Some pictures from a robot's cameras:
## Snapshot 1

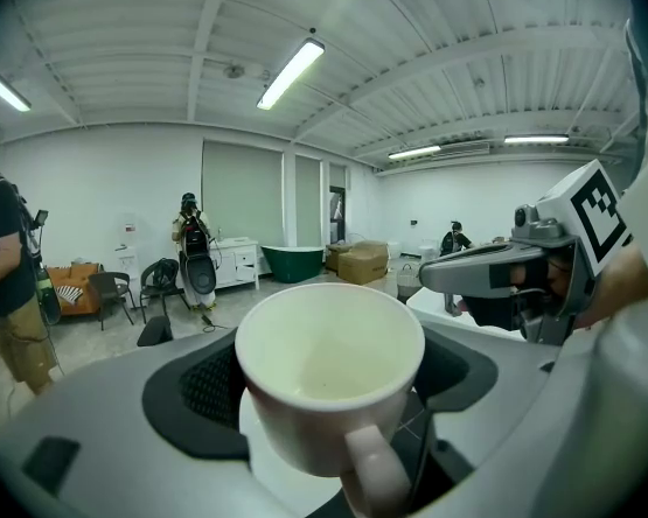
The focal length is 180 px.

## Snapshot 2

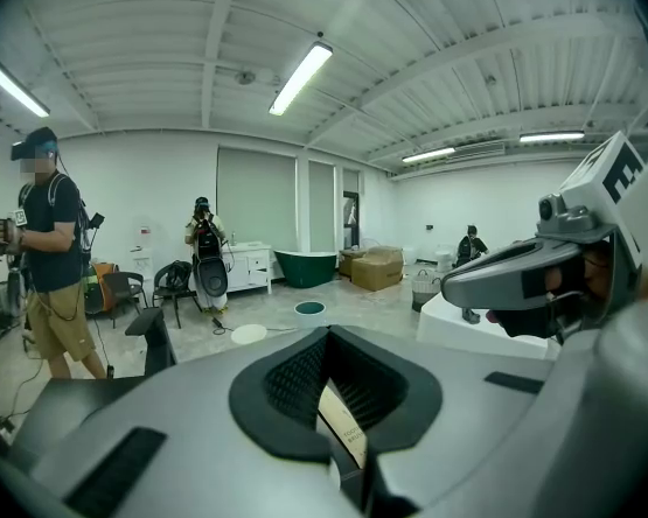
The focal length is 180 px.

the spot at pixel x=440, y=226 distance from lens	13.3 ft
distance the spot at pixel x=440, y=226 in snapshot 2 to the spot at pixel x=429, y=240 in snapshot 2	1.6 ft
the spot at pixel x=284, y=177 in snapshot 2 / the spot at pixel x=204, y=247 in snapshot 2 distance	6.9 ft
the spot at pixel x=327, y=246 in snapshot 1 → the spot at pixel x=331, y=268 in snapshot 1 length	1.5 ft
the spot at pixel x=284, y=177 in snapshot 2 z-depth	10.3 ft
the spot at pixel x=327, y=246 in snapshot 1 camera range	11.9 ft
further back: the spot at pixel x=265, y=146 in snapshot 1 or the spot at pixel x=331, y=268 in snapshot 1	The spot at pixel x=331, y=268 in snapshot 1
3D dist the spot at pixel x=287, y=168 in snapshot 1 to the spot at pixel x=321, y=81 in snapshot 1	5.9 ft
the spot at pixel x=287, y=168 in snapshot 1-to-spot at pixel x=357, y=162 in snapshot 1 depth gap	3.9 ft
